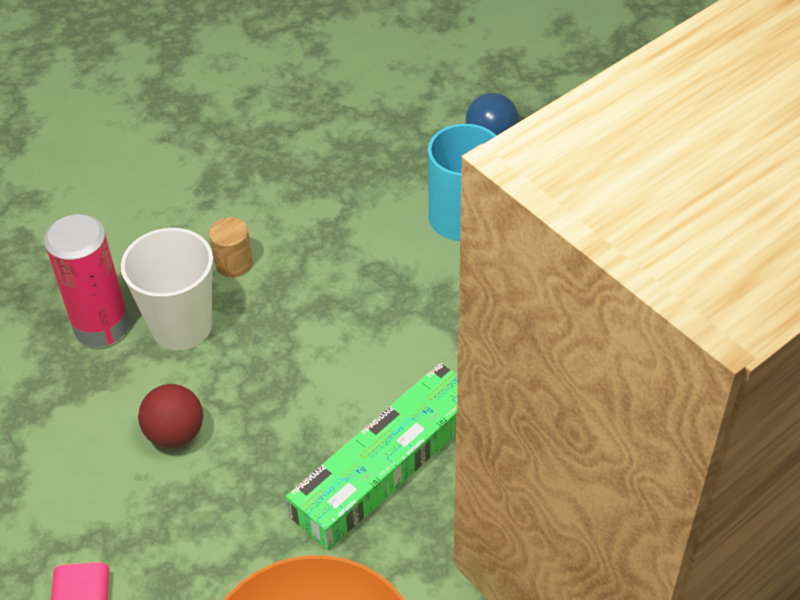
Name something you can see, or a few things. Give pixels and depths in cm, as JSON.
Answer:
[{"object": "ball", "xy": [170, 416], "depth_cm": 116.6}]

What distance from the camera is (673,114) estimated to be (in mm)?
785

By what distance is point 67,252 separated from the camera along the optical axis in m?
1.178

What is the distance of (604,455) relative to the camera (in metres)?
0.815

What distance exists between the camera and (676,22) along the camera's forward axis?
157.2 centimetres

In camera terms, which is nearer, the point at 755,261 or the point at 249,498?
the point at 755,261

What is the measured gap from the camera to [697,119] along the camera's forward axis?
782 mm

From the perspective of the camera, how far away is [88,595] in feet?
3.580

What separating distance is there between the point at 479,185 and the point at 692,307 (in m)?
0.146

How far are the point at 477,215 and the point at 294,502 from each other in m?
0.424

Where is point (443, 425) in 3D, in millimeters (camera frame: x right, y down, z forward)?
(38, 109, 1176)

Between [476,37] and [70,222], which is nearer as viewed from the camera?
[70,222]

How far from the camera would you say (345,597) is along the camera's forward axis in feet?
3.590

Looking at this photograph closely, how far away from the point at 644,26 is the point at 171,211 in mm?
591

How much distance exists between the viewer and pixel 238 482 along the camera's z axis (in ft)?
3.877

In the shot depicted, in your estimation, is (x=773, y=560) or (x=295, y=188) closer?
(x=773, y=560)

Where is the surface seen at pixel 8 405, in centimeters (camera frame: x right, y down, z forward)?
(-35.8, 9.6, 124.0)

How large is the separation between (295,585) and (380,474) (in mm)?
117
